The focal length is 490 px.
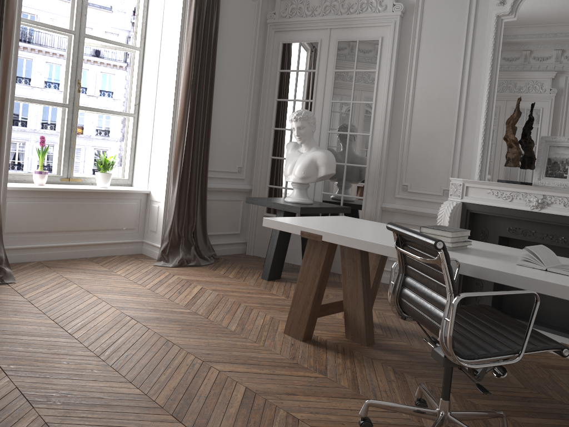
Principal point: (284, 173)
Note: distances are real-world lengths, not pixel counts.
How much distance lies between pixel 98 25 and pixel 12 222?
449 cm

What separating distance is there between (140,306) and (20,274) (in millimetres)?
1268

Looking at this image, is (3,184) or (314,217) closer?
(314,217)

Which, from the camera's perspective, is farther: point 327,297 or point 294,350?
point 327,297

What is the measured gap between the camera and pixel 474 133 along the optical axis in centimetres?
468

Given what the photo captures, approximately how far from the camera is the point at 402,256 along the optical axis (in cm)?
222

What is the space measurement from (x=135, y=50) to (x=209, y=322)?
10.9ft

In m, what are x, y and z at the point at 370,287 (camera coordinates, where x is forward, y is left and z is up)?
(3.30, -0.58, -0.76)

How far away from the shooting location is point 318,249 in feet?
10.2

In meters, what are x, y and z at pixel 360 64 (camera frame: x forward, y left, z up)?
(5.19, -0.81, 1.15)

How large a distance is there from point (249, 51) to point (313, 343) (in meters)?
3.62

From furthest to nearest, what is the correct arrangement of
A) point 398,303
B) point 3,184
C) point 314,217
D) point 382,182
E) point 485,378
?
point 382,182
point 3,184
point 314,217
point 485,378
point 398,303

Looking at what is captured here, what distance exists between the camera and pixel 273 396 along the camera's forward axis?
241cm

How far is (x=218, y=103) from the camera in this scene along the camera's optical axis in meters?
5.44

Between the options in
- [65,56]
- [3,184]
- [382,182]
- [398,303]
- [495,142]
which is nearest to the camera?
[398,303]

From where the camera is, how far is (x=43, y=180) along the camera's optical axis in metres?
4.63

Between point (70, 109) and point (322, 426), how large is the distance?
4034 millimetres

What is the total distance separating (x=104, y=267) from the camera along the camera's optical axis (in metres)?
4.55

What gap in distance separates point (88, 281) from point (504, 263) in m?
3.20

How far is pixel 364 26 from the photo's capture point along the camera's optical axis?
204 inches

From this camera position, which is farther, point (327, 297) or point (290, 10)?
point (290, 10)

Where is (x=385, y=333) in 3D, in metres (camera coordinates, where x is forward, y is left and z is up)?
(3.49, -0.72, -1.13)

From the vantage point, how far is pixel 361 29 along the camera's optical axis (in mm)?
5193
